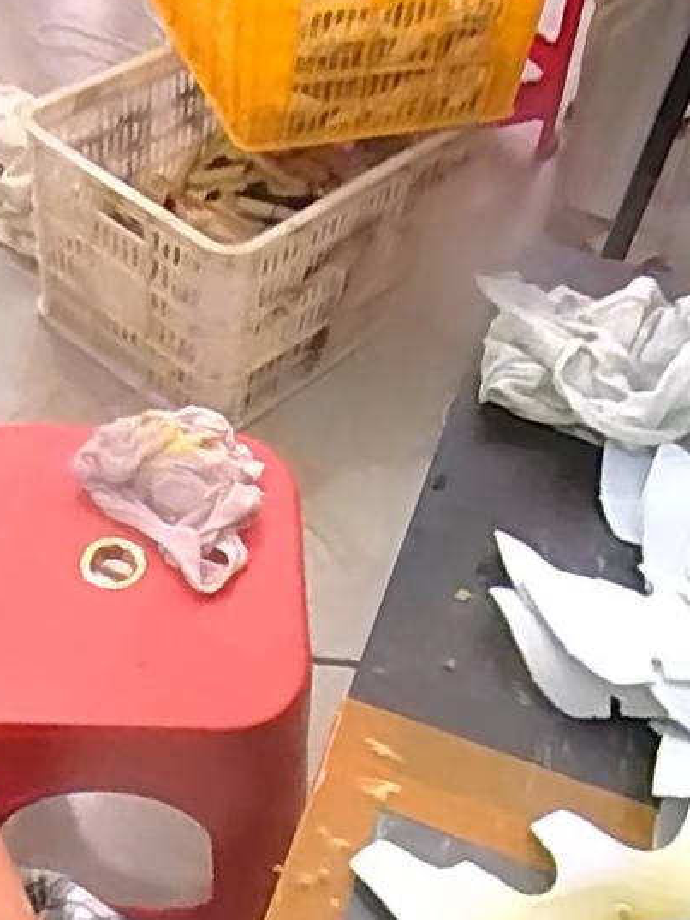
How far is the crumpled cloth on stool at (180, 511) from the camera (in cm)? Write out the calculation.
Edges: (92, 431), (246, 563)
Actual size across the line of sight ≈ 15.5 cm
Size in the image = √((246 - 92)² + (563 - 431)²) = 203 px
Focal length ≈ 1100 px
Depth = focal length · actual size / size in the image = 1100 · 15.5 / 203 = 84.0 cm
